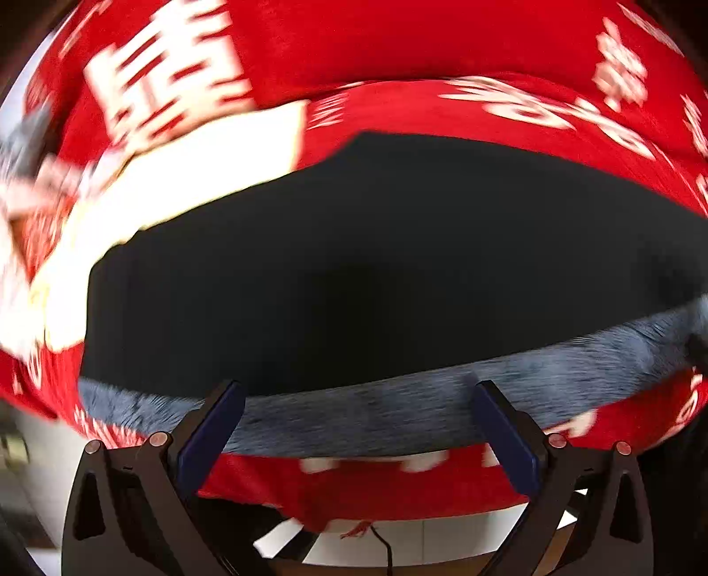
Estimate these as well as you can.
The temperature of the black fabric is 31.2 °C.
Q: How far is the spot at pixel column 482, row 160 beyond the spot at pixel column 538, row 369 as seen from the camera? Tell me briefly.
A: Something like 45 mm.
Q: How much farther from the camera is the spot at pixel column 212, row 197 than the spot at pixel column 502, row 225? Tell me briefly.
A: It's 104 mm deeper.
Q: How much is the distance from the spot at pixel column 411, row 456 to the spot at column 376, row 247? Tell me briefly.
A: That's roughly 108 mm.
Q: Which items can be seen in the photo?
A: The photo shows a black piece of fabric, a grey-blue strip of fabric, a red cloth with pale markings, a pale yellow piece of fabric, and a gripper.
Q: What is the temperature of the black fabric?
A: 31.2 °C
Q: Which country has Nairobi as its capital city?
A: Kenya
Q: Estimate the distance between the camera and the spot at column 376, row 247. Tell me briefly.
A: Roughly 145 mm.
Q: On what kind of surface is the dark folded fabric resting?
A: A red patterned cloth
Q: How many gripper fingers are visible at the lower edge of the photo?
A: There are two gripper fingers visible.
